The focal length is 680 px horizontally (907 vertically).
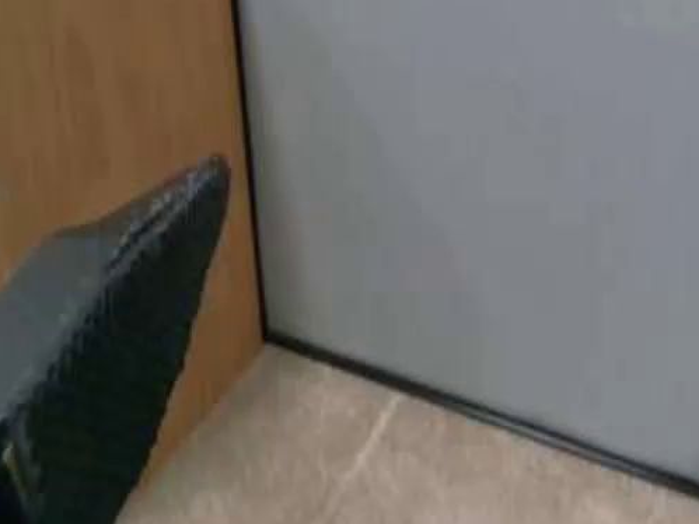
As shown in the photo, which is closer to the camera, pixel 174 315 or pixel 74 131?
pixel 174 315

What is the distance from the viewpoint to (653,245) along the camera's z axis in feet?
1.895

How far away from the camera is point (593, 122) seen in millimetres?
571

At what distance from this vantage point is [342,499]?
0.726 metres

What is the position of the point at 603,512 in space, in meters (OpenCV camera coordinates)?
(0.247, 0.183, 0.652)

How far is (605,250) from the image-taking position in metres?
0.607

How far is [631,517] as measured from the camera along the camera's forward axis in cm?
64.1

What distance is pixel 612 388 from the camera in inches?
25.80

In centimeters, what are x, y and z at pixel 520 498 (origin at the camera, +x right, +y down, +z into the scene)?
(17.1, 17.6, 68.2)

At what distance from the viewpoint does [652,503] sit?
0.648m

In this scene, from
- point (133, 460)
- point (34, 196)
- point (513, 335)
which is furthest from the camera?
point (513, 335)

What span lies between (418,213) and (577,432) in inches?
9.41

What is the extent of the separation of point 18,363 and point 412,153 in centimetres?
62.7

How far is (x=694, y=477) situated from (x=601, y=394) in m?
0.106

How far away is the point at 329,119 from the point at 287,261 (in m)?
0.167

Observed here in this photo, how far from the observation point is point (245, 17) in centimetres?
75.6

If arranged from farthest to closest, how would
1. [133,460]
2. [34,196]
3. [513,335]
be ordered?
[513,335]
[34,196]
[133,460]

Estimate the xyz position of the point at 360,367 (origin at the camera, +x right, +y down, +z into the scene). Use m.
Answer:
(0.017, 0.094, 0.849)

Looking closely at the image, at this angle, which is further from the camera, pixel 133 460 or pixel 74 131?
pixel 74 131

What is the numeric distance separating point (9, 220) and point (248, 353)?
0.354m

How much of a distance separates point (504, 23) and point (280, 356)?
454 millimetres

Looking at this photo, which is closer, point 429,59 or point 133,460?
point 133,460

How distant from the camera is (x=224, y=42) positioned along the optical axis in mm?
756
